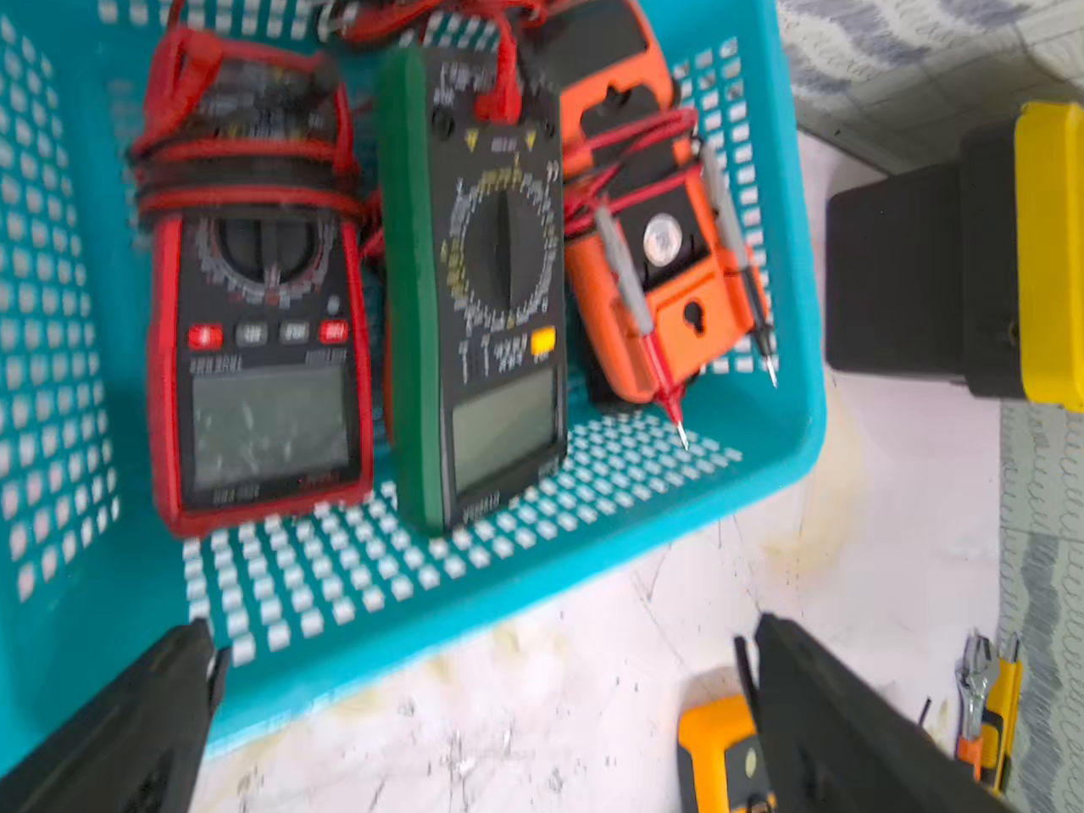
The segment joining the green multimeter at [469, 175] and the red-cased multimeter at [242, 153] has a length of 80 mm.
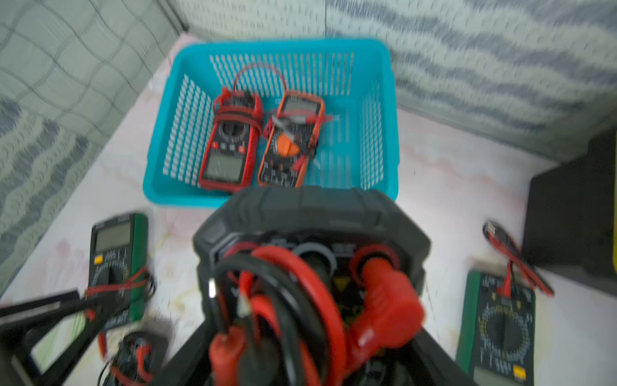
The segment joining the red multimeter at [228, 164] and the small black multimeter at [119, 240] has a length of 223 mm.
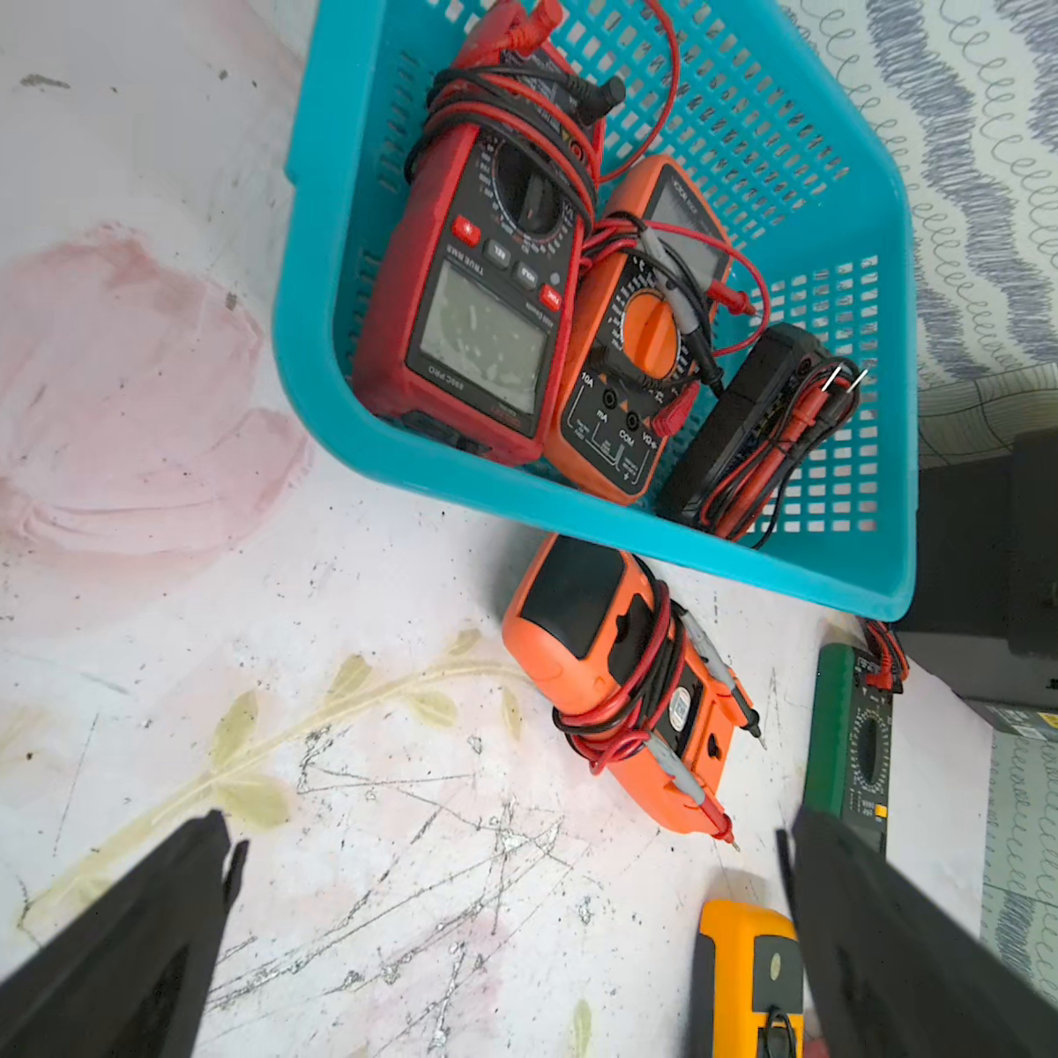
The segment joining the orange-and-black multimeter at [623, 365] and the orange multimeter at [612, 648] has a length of 125 mm.
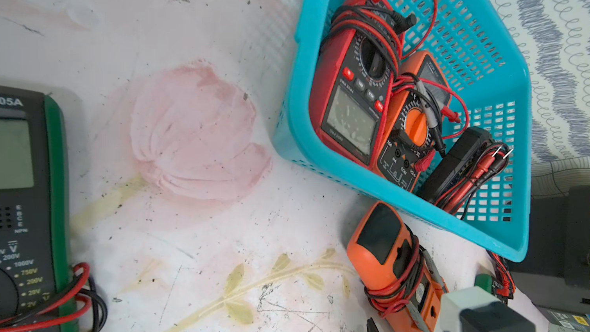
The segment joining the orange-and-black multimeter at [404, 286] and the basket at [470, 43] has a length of 303 mm.
